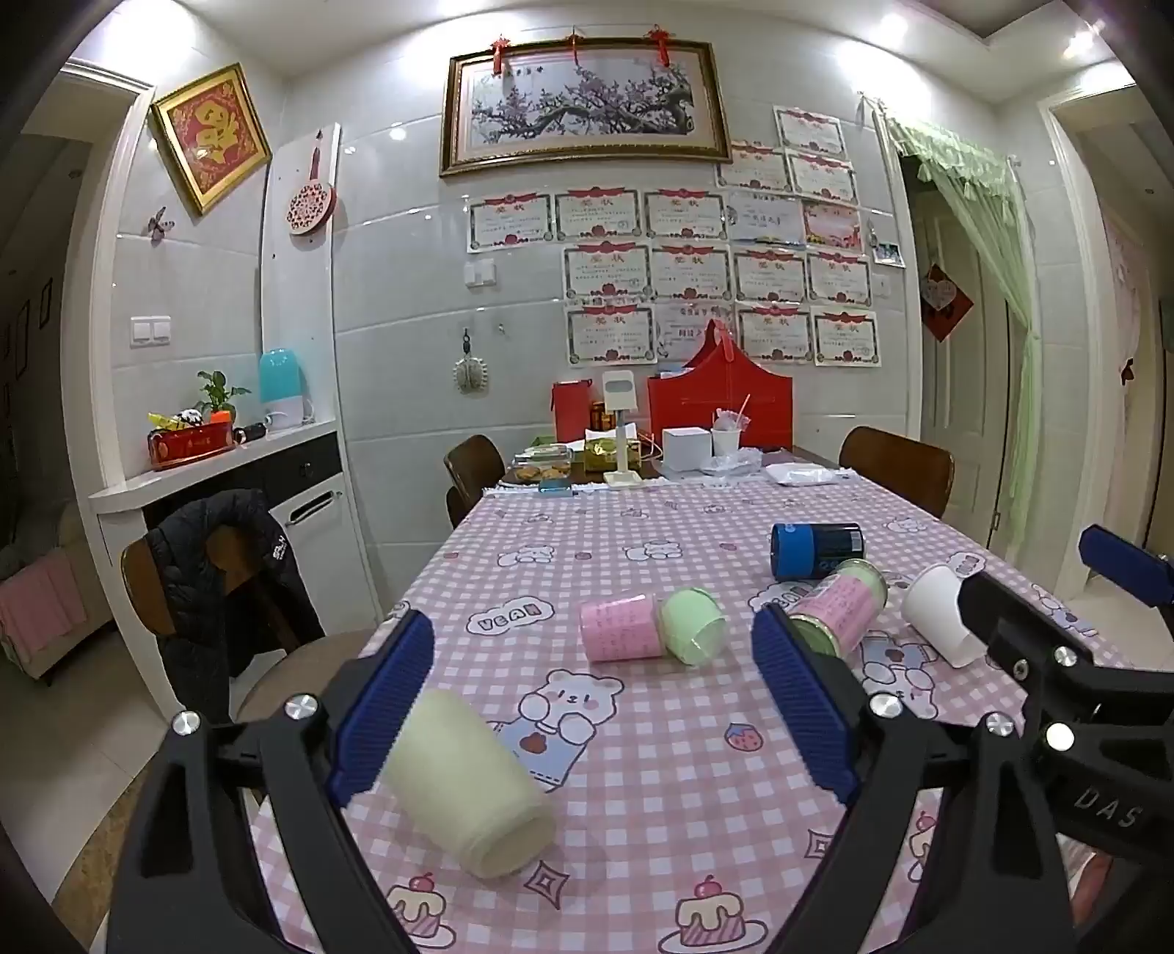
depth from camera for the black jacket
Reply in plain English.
The black jacket is at a depth of 65.7 cm.

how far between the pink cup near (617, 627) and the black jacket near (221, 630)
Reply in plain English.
The 3D distance between the pink cup near (617, 627) and the black jacket near (221, 630) comes to 84.2 cm.

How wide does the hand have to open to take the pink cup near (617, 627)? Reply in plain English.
The width across the pink cup near (617, 627) works out to 6.4 cm.

